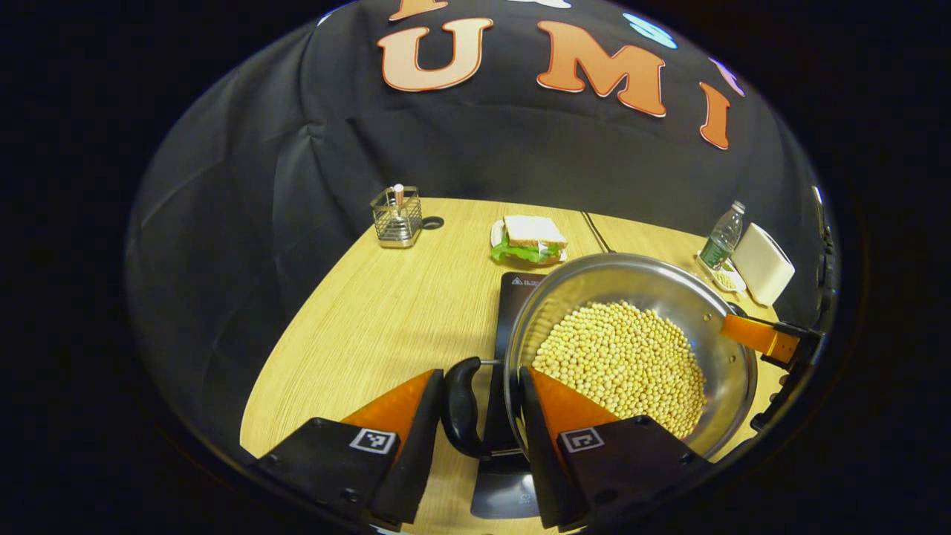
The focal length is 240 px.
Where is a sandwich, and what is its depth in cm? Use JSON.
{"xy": [530, 240], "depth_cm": 41.8}
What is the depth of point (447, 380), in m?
0.132
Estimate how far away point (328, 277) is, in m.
0.404
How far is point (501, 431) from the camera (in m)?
0.152
